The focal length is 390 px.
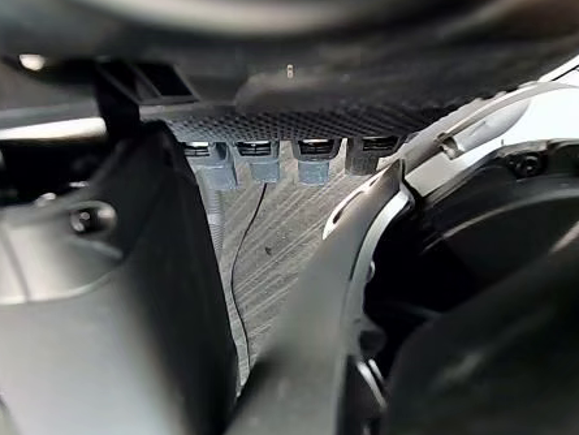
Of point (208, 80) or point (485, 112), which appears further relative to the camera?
point (485, 112)

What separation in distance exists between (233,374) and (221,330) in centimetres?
1.0

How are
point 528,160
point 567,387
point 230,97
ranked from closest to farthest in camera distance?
point 567,387 → point 230,97 → point 528,160

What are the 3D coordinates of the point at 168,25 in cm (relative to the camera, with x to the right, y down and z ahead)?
(-1.4, -2.2, 4.8)

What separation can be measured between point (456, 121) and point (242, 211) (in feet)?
2.249

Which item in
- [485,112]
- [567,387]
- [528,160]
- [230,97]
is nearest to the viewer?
[567,387]

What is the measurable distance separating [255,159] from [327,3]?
0.081m

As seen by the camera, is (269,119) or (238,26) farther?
(269,119)

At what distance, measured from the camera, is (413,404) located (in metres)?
0.059

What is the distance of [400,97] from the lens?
0.213 ft

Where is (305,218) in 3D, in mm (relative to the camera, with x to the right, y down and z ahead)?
(33, 2, 805)

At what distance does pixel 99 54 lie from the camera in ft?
0.171

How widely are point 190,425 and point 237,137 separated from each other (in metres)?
0.064

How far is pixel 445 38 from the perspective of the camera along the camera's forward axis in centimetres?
5.3

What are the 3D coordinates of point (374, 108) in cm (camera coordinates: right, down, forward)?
(1.8, -2.2, 8.4)

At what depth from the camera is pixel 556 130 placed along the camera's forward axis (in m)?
0.206

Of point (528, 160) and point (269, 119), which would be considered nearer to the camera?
point (269, 119)

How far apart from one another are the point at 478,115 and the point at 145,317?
20.8cm

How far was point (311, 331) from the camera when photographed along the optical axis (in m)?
0.070

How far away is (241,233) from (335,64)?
848 millimetres

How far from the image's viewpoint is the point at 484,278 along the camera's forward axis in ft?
0.431

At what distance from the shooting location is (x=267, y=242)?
2.867ft

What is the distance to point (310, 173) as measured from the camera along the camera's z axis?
0.146 m
